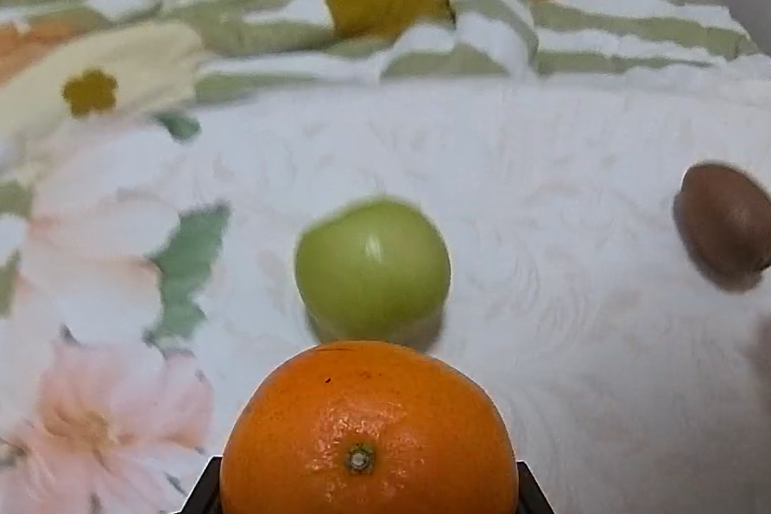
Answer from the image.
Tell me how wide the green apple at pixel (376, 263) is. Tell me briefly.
About 49 mm, judging by the image.

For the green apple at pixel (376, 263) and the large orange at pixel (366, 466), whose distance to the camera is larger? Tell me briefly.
The more distant is the green apple.

